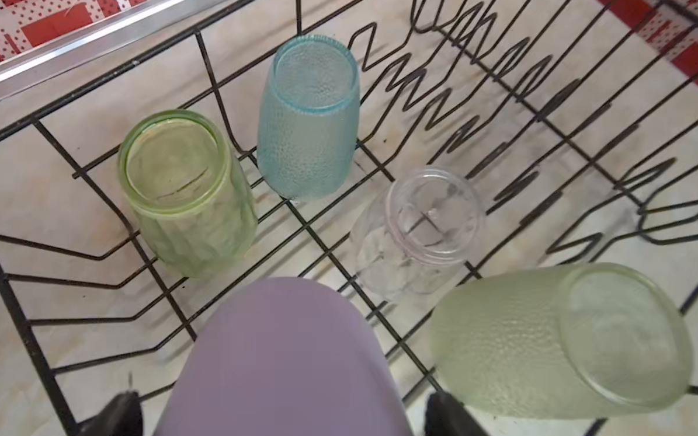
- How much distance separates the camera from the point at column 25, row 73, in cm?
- That's 33.6 centimetres.
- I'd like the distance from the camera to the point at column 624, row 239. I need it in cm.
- Around 37.7 centimetres.
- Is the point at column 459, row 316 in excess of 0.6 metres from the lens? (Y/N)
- N
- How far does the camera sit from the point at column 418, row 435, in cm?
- It's 28.9 centimetres away.
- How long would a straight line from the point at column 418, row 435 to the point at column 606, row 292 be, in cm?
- roughly 15.7 centimetres
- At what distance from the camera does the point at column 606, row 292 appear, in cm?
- Around 19.5 centimetres.
